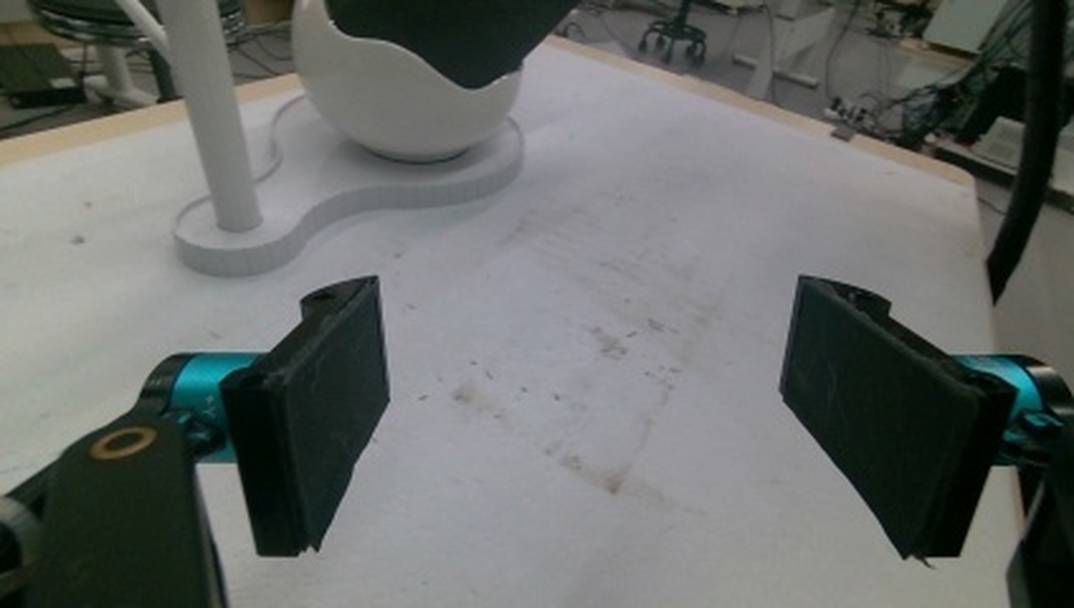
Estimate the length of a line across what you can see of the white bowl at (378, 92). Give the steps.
Physical span ≈ 11.6 cm
Edge pixels: (294, 57), (494, 129)
Span in the image = √((494 - 294)² + (129 - 57)²) = 213 px
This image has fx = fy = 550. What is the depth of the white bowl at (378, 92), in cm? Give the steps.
Depth = focal length × physical span / span in the image = 550 × 11.6 / 213 = 30.0 cm
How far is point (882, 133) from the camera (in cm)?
257.2
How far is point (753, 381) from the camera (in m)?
0.256
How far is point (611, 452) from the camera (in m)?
0.211
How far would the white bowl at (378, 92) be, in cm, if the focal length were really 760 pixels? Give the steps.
Depth = focal length × physical span / span in the image = 760 × 11.6 / 213 = 41.4 cm
